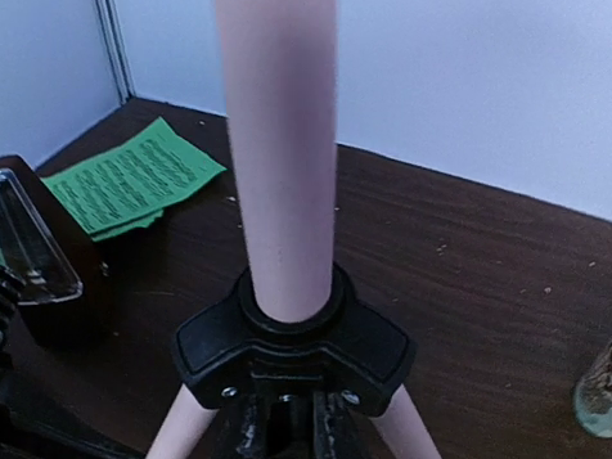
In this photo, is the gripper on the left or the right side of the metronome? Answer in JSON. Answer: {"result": "right"}
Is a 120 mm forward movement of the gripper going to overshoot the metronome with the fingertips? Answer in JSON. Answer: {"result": false}
